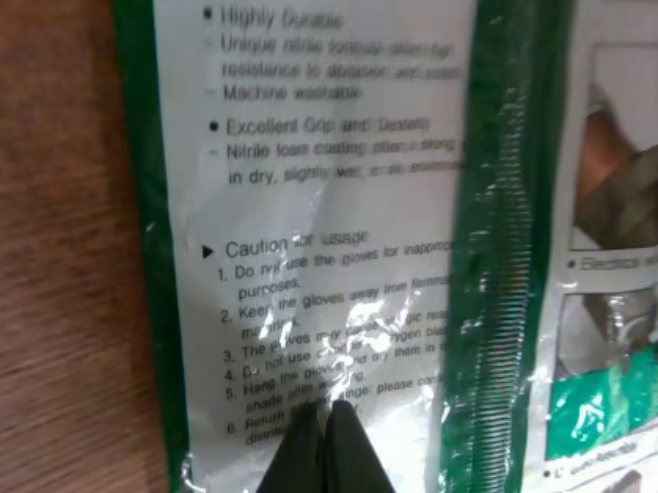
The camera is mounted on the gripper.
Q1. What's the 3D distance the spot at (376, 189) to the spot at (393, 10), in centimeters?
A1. Somewhere around 3.0 centimeters.

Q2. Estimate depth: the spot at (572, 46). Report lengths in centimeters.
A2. 9.6 centimeters.

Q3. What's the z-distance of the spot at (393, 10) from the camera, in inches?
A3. The spot at (393, 10) sits about 3.3 inches away.

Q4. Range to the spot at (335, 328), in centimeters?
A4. That's 9.6 centimeters.

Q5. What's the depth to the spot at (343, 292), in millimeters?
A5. That's 94 millimeters.

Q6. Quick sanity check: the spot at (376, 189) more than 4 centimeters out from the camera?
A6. Yep

